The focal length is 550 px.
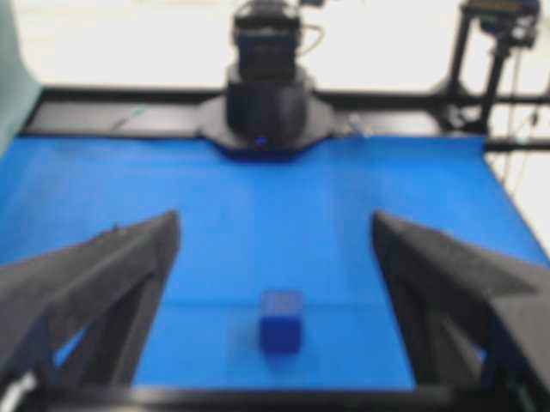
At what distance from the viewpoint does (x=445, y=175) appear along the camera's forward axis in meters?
0.751

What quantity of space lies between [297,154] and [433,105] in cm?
31.7

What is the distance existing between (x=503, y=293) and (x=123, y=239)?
3.29 inches

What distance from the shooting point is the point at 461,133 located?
861mm

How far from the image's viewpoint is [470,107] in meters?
0.947

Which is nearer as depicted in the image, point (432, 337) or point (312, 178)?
point (432, 337)

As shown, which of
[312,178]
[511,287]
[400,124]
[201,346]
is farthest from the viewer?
[400,124]

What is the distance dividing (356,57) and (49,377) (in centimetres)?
131.8

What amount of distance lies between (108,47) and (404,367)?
1245 millimetres

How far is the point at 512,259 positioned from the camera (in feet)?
0.369

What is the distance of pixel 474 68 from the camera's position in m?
1.136

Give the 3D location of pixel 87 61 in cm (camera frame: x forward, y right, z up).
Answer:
(134.9, -44.0, 34.9)

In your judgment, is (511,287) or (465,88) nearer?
(511,287)

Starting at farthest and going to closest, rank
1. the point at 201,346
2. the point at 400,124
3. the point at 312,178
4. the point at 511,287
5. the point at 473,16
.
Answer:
1. the point at 400,124
2. the point at 312,178
3. the point at 473,16
4. the point at 201,346
5. the point at 511,287

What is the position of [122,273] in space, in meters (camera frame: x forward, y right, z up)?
(0.122, -0.032, -0.016)

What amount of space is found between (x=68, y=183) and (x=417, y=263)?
2.167 feet

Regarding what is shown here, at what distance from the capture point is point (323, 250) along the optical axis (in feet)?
2.014

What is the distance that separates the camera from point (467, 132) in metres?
0.869

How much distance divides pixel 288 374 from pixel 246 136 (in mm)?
395

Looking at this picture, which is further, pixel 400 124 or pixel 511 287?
pixel 400 124

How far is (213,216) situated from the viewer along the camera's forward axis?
661 mm

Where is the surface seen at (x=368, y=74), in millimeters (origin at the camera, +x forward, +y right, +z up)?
(1207, 227, 283)

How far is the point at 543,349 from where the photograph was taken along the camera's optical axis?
0.088m
